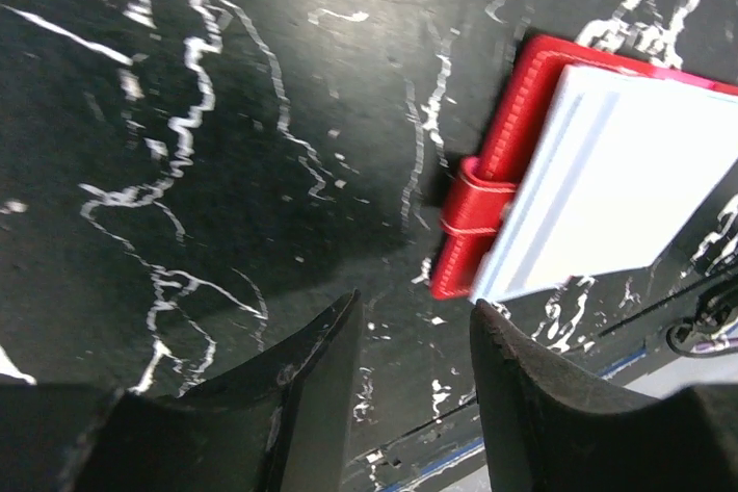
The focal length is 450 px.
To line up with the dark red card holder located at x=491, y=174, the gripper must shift right.
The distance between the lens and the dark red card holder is 150 mm.
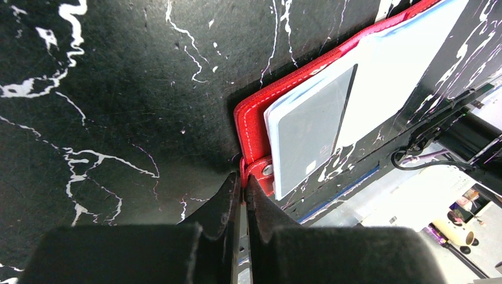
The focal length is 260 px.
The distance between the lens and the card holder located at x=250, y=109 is 109 mm.
